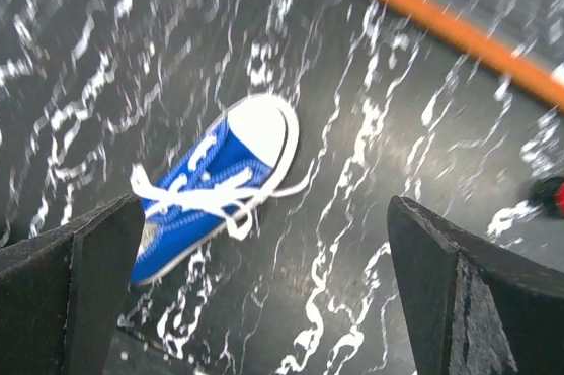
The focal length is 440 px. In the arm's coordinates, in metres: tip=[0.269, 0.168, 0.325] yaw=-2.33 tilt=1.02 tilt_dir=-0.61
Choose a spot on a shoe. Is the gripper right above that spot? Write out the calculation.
Shoe: pixel (226, 177)
Going straight down, the gripper lands at: (346, 208)
Offset right in the picture ~ -0.110 m
Offset up in the picture ~ 0.031 m
Picture right, in the arm's axes = (cos(yaw), sin(yaw)) = (cos(-2.33), sin(-2.33)) = (-0.688, -0.725)
Picture up, in the arm's axes = (-sin(yaw), cos(yaw)) = (0.725, -0.688)
Move = offset right * picture right + offset up * picture up = -0.110 * (-0.688, -0.725) + 0.031 * (0.725, -0.688) = (0.098, 0.058) m
Target = tip + move = (0.269, 0.168) + (0.098, 0.058) = (0.367, 0.226) m
Length of the move = sqrt(0.098**2 + 0.058**2) = 0.114 m
Lined up (within 0.02 m)? 0.114 >= 0.02, so no
